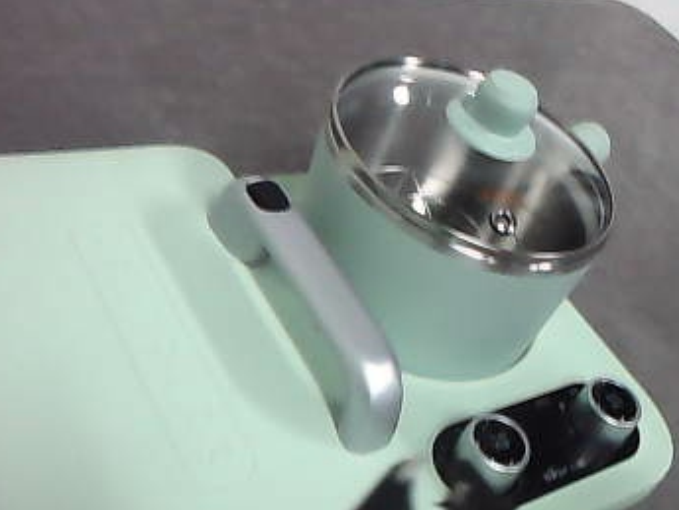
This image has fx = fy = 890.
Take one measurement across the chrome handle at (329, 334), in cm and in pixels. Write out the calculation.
True size ≈ 13.6 cm
Endpoints: (236, 179), (391, 436)
Size in the image = √((391 − 236)² + (436 − 179)²) = 300 px
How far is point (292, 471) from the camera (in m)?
0.344
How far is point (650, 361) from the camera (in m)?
0.632
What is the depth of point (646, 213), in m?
0.779
